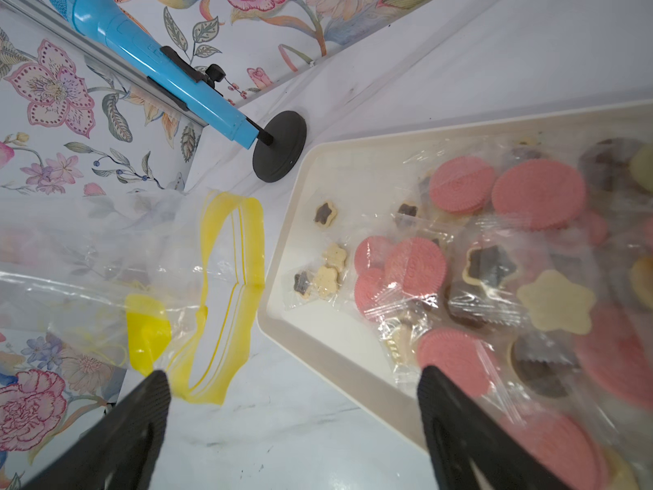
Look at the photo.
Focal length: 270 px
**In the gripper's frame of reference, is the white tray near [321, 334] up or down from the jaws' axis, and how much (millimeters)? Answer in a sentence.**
The TCP, moving up or down in the tool frame to center on the white tray near [321, 334], needs to go 122 mm down.

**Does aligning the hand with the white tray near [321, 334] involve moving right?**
yes

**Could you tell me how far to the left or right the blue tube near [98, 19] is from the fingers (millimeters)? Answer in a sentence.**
Lining my fingers up with the blue tube near [98, 19] takes a sideways move of 192 mm left.

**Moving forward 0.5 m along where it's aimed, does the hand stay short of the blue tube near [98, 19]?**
no

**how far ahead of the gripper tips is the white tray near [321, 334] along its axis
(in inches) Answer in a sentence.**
Depth-wise, along the approach, the white tray near [321, 334] lies in front of the fingers by 5.8 in.

